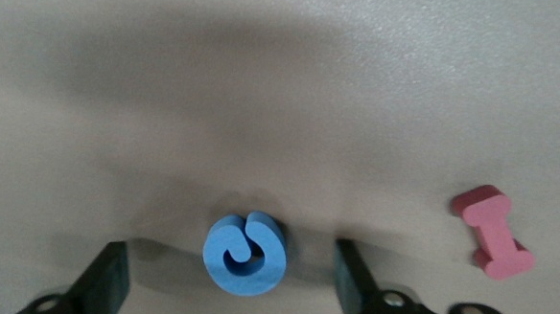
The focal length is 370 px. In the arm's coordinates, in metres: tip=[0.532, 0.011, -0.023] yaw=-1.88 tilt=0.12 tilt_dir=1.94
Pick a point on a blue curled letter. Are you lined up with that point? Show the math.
Blue curled letter: at (245, 254)
Spot straight below the gripper: (230, 248)
Error right in the image: about 0.008 m
Error up in the image: about 0.010 m
Image right, in the arm's axes = (cos(yaw), sin(yaw)) = (cos(-1.88), sin(-1.88)) = (-0.304, -0.953)
Image up, in the arm's axes = (-sin(yaw), cos(yaw)) = (0.953, -0.304)
Move = error right * image right + error up * image up = 0.008 * (-0.304, -0.953) + 0.010 * (0.953, -0.304) = (0.007, -0.011) m
Goal = tip + move = (0.532, 0.011) + (0.007, -0.011) = (0.539, 0.000) m
Distance to move = sqrt(0.007^2 + (-0.011)^2) = 0.013 m
Lined up (within 0.02 m)? 0.013 < 0.02, so yes
